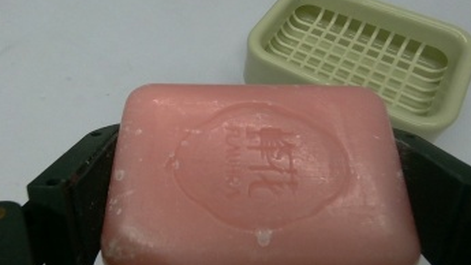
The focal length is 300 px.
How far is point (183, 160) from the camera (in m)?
0.07
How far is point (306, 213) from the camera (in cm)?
6.7
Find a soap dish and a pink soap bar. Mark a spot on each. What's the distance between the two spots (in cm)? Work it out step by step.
Soap dish: at (333, 37), depth ≈ 20.4 cm
Pink soap bar: at (258, 191), depth ≈ 6.9 cm
Difference in the image plane ≈ 10.3 cm
Depth difference = 20.4 − 6.9 = 13.5 cm
Straight-line distance = √(difference in the image plane² + depth difference²) = √(10.3² + 13.5²) = 17.0 cm
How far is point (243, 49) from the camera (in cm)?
22.3
